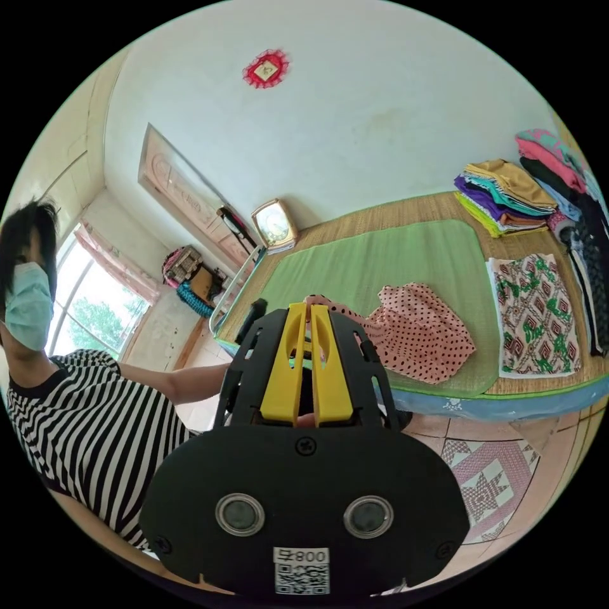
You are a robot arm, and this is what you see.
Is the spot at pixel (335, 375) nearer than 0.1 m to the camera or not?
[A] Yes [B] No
A
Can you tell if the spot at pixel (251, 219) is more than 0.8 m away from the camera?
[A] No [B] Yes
B
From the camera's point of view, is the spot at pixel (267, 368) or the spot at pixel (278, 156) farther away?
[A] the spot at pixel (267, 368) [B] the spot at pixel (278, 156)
B
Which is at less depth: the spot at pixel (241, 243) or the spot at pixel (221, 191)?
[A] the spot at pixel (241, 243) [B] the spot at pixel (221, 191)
B
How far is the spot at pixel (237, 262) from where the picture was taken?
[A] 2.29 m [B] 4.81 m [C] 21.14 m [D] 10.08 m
A
